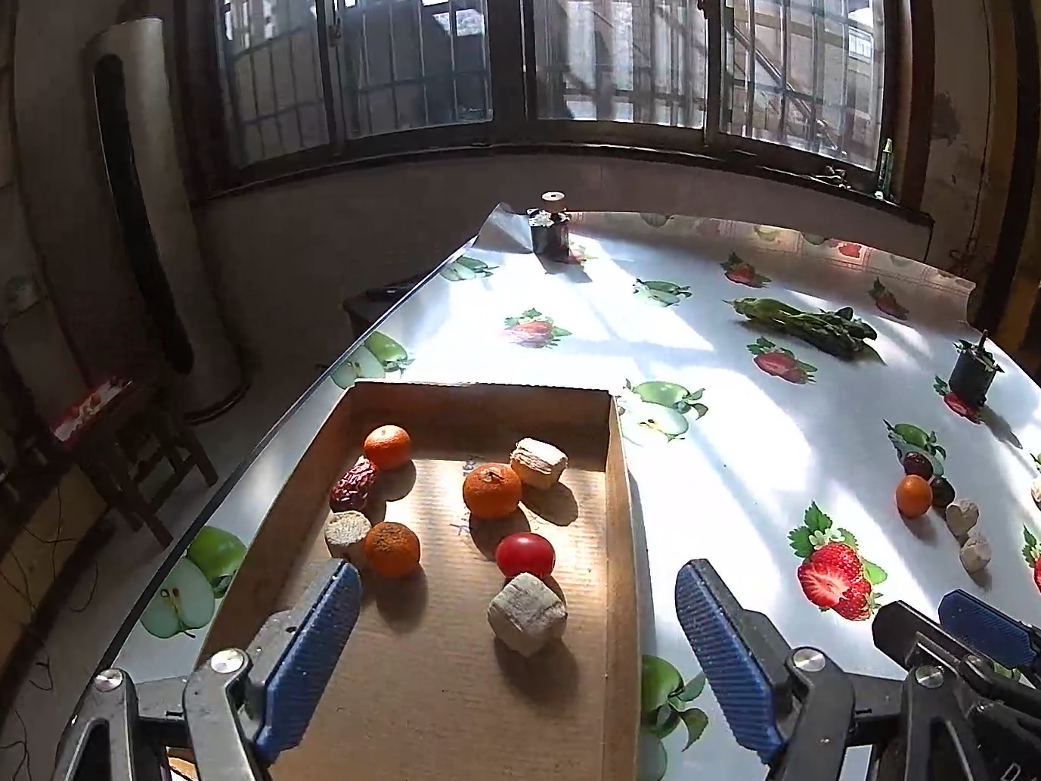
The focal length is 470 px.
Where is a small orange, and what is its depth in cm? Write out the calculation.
Location: (493, 486)
Edge pixels: (463, 491), (522, 491)
Apparent size = 522 − 463 = 59 px
Physical size ≈ 3.5 cm
Depth = focal length × physical size / apparent size = 470 × 3.5 / 59 = 27.9 cm
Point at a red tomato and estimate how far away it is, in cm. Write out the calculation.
Location: (522, 550)
Edge pixels: (495, 556), (555, 553)
Apparent size = √((555 − 495)² + (556 − 553)²) = 60 px
Physical size ≈ 3.1 cm
Depth = focal length × physical size / apparent size = 470 × 3.1 / 60 = 24.3 cm
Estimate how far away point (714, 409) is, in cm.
36.5
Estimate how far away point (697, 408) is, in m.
0.369
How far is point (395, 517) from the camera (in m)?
0.289
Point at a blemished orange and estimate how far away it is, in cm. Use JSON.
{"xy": [388, 448], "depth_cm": 30.8}
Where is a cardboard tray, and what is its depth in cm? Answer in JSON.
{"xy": [481, 762], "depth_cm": 17.4}
